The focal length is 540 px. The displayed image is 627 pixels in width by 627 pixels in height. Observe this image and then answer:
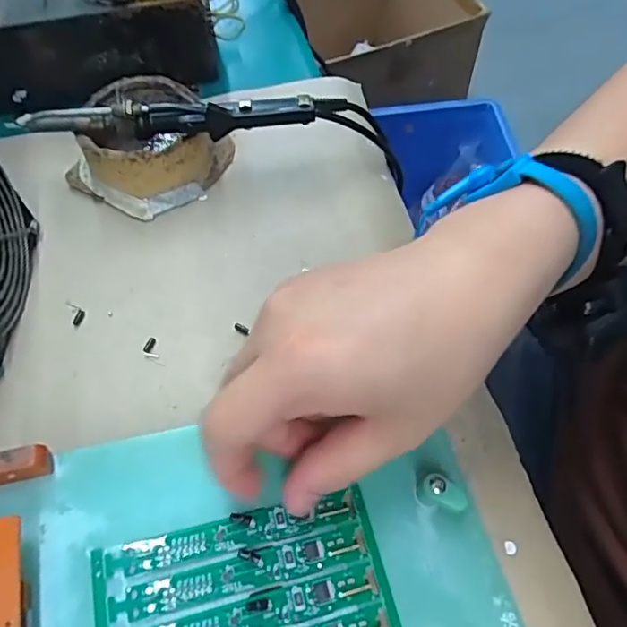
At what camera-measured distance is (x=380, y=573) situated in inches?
9.49

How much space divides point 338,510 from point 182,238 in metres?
0.202

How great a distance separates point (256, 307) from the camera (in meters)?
0.326

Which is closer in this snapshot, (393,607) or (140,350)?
(393,607)

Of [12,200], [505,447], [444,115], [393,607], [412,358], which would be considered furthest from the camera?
[444,115]

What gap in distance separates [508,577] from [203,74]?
0.399 m

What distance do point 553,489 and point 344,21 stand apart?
1.395 meters

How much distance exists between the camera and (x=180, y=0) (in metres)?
0.378

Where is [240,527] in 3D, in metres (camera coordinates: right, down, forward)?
(-0.033, 0.095, 0.243)

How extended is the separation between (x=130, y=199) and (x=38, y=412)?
5.92 inches

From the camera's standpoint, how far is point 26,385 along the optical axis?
0.305 m

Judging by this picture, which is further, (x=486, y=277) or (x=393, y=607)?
(x=393, y=607)

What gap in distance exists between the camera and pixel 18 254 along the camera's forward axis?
1.082 ft

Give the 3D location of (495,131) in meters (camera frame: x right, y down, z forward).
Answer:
(0.376, -0.376, 1.121)

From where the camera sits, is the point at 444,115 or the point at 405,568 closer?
the point at 405,568

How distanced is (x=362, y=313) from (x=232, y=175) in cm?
22.4

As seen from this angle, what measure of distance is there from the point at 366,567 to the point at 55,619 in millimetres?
129

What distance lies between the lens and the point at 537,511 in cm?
28.5

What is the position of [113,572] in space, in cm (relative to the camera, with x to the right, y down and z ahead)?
(-8.3, 10.8, 22.6)

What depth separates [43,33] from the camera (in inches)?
14.84

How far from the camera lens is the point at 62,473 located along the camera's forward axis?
0.808 ft

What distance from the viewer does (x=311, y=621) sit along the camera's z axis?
0.227 m

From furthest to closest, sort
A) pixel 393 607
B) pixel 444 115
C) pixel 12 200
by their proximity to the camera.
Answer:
1. pixel 444 115
2. pixel 12 200
3. pixel 393 607
